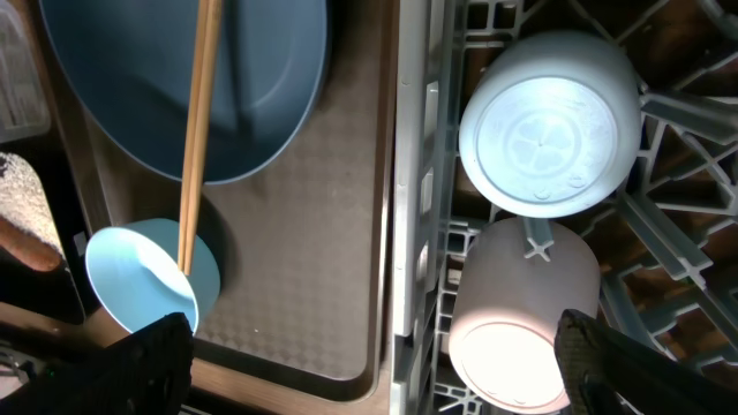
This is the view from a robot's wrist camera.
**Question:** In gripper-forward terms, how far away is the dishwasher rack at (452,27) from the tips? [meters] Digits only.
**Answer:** 0.113

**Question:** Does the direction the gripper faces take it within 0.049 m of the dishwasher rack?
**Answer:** no

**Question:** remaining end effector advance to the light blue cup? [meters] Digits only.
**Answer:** 0.225

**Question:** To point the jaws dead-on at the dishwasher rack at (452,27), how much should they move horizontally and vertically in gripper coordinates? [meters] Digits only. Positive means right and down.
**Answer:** 0.038, -0.075

